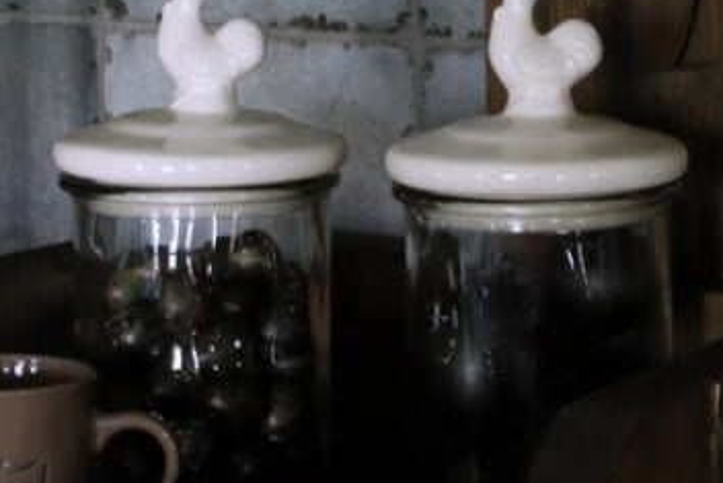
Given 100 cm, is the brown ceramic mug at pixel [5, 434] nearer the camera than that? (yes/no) no
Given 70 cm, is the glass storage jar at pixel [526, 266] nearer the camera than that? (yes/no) no
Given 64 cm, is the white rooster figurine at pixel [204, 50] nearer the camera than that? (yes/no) no
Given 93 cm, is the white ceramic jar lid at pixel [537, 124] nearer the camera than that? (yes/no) no
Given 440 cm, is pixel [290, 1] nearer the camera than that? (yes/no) yes
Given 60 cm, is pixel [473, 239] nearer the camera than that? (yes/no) no
